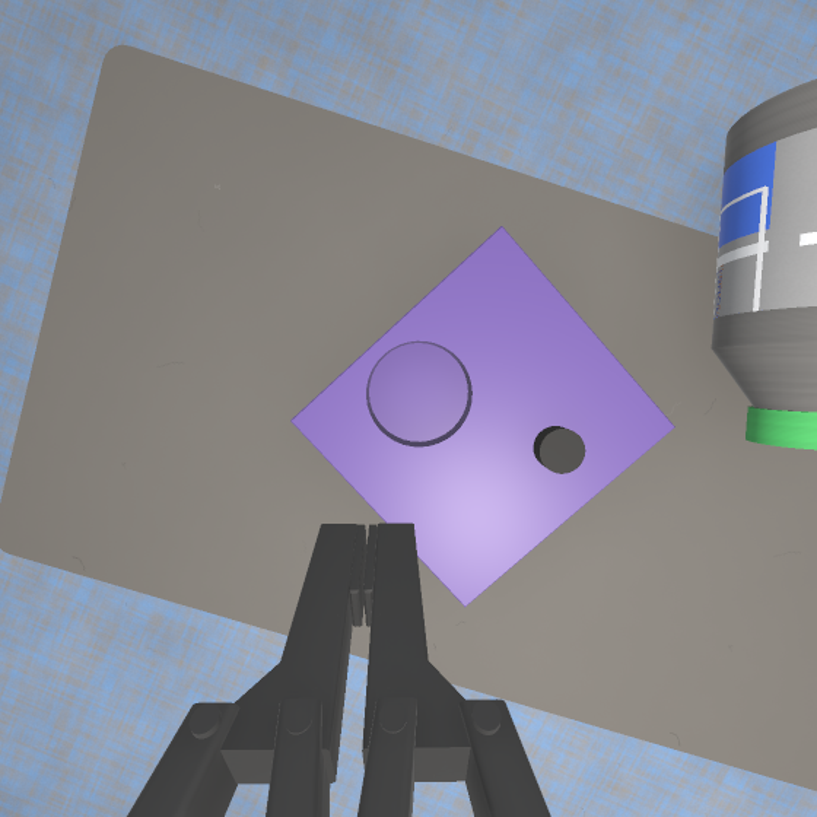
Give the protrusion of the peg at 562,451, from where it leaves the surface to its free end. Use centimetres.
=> 0.8
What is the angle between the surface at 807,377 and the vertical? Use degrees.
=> 42
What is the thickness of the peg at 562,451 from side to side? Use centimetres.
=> 1.7
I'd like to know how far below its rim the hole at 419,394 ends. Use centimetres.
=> 1.3
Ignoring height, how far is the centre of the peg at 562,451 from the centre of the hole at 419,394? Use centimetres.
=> 5.6
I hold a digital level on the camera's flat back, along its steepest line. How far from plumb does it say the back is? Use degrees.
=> 85
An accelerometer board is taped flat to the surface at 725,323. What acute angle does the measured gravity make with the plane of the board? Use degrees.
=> 6
